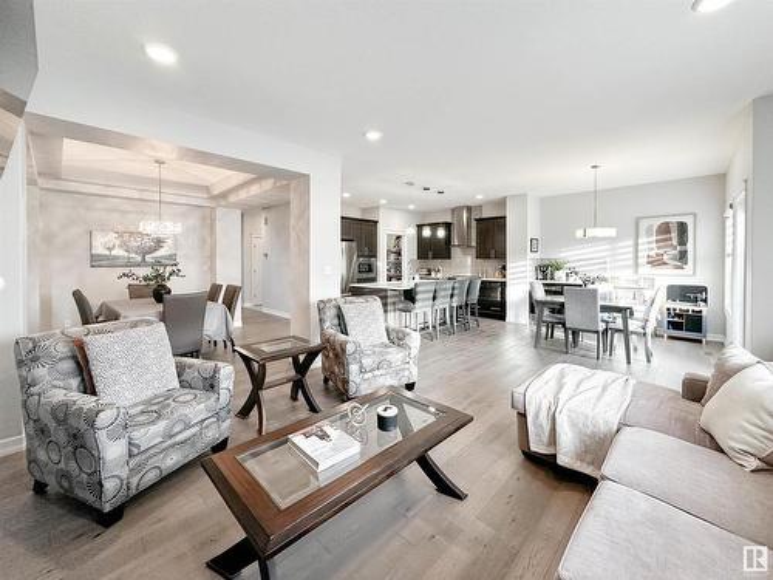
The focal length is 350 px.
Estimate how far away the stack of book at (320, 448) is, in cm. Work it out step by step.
Opposite edges: (289, 436), (360, 450)
Actual size ≈ 33.2 cm
Apparent size = √((360 − 289)² + (450 − 436)²) = 72 px
Depth = focal length × actual size / apparent size = 350 × 33.2 / 72 = 161.4 cm
